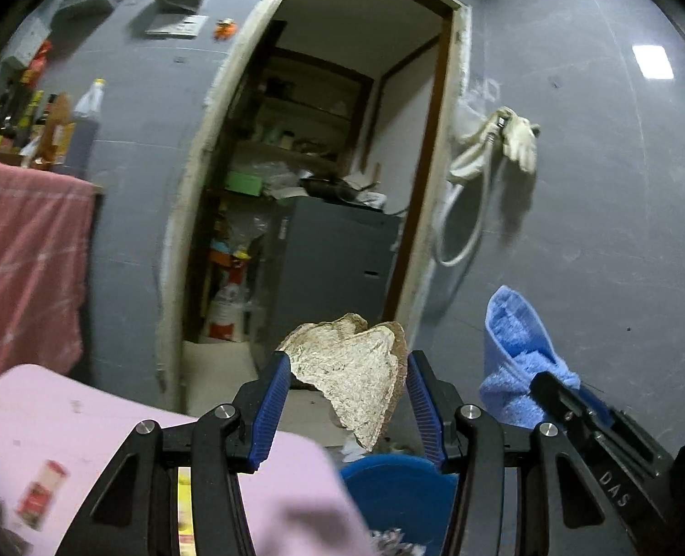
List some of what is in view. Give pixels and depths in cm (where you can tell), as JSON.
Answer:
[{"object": "open doorway", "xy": [326, 170]}, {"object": "blue towel", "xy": [517, 356], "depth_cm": 15.8}, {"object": "pink-covered table", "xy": [116, 434]}, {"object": "small red packet", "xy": [43, 488]}, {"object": "blue bin", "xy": [399, 488], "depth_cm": 41.3}]

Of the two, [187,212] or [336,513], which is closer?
[336,513]

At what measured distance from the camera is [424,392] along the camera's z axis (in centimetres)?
9.2

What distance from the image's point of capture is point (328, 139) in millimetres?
1929

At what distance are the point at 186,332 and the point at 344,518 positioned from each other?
147.1 cm

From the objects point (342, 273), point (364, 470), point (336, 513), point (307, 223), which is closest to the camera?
point (336, 513)

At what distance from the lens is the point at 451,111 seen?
2.566 ft

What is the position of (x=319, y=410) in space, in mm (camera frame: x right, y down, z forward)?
(-99, 569, 1106)

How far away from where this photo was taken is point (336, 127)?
192.1cm

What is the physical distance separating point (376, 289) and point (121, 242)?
1022 millimetres

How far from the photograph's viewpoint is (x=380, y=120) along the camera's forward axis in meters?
1.713

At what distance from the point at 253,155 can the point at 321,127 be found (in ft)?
1.863

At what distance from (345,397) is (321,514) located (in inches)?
6.60

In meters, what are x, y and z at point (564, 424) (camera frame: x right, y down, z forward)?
(0.118, 0.077, 0.097)

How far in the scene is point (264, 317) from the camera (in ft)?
4.047

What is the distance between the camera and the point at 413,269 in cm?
87.8

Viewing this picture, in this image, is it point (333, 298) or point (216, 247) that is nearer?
point (333, 298)

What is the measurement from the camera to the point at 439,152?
82.9 centimetres
